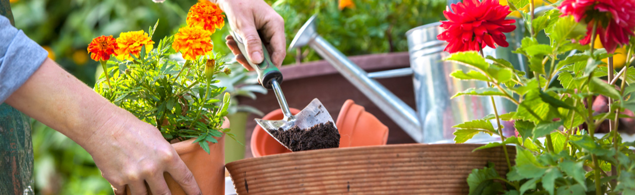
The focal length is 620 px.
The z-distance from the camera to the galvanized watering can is 5 ft.
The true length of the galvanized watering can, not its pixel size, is 2 ft.
